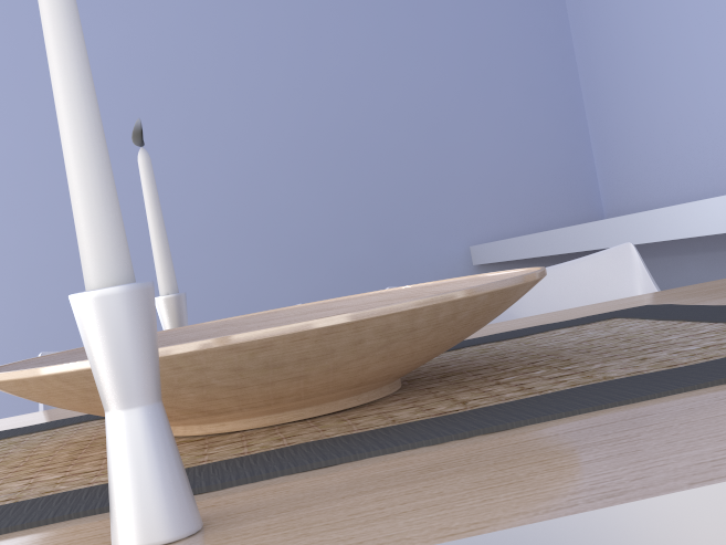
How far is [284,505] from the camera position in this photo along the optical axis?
0.49m

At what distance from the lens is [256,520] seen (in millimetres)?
469

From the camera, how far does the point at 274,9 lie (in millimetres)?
3100

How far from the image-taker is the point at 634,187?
9.84 feet

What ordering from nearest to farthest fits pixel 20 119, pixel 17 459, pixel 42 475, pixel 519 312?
1. pixel 42 475
2. pixel 17 459
3. pixel 519 312
4. pixel 20 119

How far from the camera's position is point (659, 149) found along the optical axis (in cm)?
281

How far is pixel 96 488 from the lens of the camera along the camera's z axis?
61 centimetres

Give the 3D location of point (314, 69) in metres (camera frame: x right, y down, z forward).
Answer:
(-0.16, -0.64, 3.11)

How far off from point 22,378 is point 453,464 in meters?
0.33

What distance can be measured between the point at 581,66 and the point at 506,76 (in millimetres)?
242

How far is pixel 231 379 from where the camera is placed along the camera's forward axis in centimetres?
66

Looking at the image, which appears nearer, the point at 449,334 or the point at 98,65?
the point at 449,334

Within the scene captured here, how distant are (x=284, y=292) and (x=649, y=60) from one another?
4.14 ft

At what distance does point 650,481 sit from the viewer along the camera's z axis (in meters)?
0.42

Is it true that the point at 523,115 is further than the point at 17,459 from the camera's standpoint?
Yes

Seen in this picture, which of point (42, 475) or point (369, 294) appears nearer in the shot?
point (42, 475)

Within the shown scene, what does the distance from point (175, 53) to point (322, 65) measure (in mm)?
462

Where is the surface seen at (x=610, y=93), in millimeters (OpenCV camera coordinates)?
(752, -545, 3050)

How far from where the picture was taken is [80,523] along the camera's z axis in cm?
53

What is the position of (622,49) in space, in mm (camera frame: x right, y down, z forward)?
(754, -649, 2919)

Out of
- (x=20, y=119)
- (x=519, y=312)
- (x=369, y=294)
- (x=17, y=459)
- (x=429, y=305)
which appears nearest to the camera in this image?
(x=429, y=305)

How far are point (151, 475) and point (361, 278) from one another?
267 centimetres

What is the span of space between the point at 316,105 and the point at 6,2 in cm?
100
